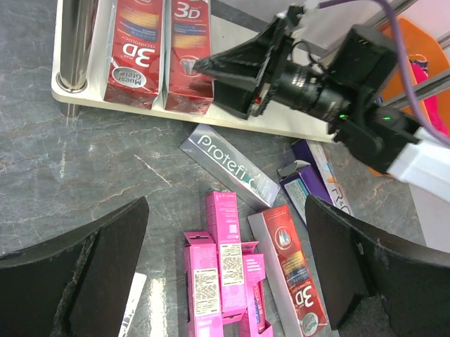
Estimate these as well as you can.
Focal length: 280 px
Operator: Looking at the gripper, is the metal leg at (79, 12) off to its left or its right?
Robot: Left
Operator: With 30 centimetres more along my pointing direction, would I still be short of the metal leg at (79, 12)?
Robot: No
